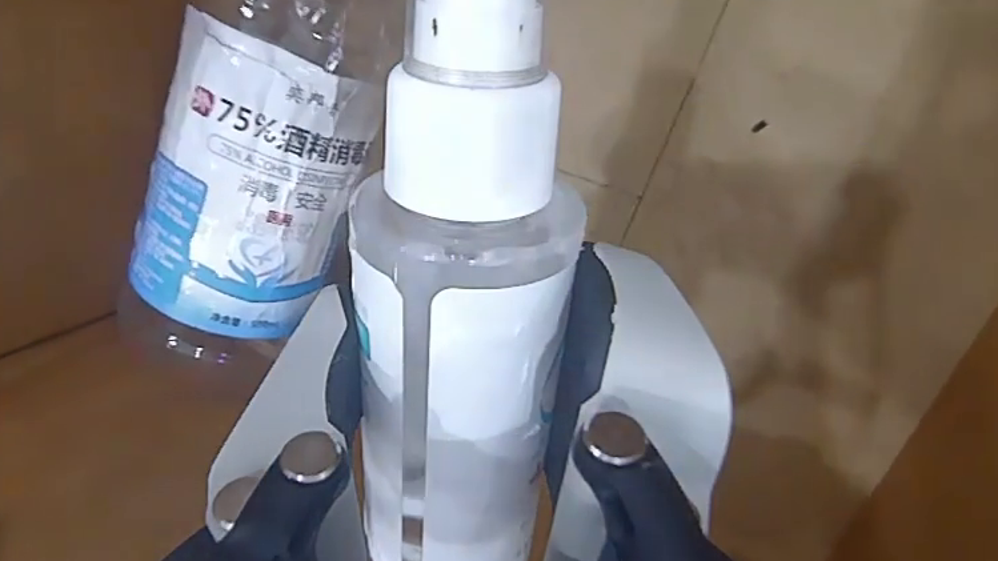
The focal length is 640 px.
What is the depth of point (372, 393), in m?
0.114
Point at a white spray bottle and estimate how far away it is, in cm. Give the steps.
Location: (467, 236)
Edges: (350, 209), (579, 248)
Apparent size = sqrt((579 - 350)^2 + (248 - 209)^2) = 232 px
Real size: about 3.7 cm
Distance from the camera = focal length * real size / apparent size = 640 * 3.7 / 232 = 10.2 cm
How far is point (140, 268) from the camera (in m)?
0.202
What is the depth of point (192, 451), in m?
0.200
